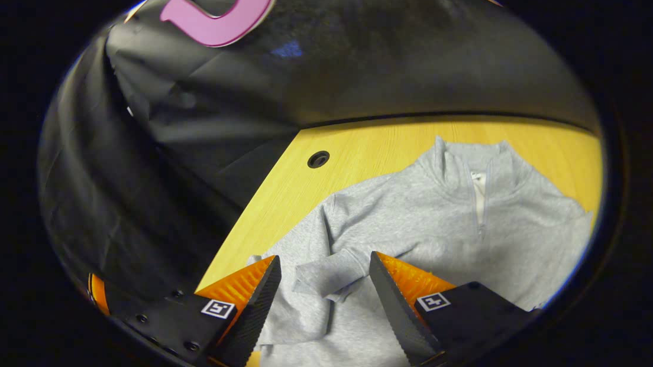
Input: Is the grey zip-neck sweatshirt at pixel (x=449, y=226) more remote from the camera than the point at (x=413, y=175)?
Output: no
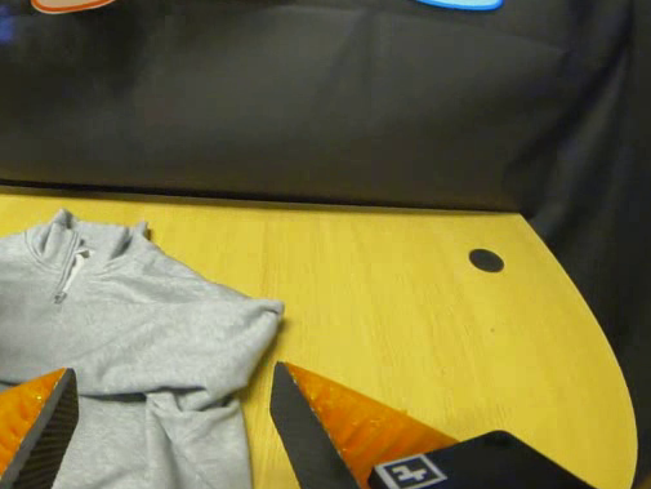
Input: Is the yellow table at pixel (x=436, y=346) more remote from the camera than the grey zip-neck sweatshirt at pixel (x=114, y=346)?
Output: yes
